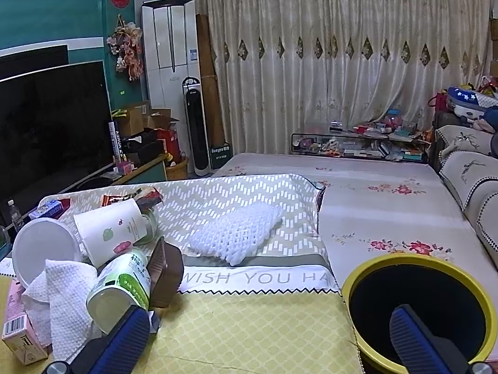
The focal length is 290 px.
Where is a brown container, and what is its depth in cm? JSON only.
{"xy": [168, 270], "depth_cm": 28.1}
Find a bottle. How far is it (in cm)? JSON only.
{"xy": [120, 291], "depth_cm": 22.2}
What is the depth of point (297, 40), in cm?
239.3
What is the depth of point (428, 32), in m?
1.968
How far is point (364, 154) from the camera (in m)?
2.395
